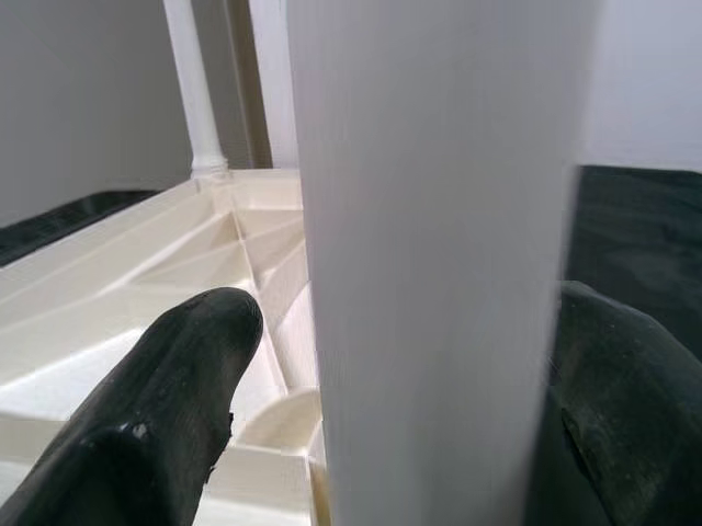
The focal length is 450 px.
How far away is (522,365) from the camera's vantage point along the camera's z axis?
0.235 ft

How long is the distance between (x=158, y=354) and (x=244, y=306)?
25 millimetres

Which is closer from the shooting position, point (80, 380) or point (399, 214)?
point (399, 214)

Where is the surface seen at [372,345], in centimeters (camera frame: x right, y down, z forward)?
(0.3, 1.3, 6.7)

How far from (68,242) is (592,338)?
0.390 m

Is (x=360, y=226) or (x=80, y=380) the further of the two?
(x=80, y=380)

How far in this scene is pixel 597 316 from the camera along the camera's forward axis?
0.232ft

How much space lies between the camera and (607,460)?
2.62 inches

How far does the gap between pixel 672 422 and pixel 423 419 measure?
0.032 meters

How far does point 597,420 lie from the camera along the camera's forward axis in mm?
69

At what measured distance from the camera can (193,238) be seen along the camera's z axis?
1.309 feet

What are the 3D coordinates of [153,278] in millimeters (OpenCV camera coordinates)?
(-142, 15, 319)

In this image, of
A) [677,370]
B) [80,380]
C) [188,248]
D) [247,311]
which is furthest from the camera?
[188,248]

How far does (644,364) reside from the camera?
63mm

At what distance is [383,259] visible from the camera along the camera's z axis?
0.205 ft

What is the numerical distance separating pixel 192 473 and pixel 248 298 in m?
0.039

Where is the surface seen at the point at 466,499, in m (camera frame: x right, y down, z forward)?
(0.018, 0.038, 0.070)

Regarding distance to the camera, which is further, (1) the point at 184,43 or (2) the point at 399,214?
(1) the point at 184,43

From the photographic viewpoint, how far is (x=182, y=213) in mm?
453

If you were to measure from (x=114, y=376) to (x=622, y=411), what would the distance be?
7.3 centimetres

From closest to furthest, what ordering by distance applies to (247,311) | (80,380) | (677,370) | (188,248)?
(677,370), (247,311), (80,380), (188,248)

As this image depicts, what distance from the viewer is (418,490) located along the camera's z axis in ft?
0.231
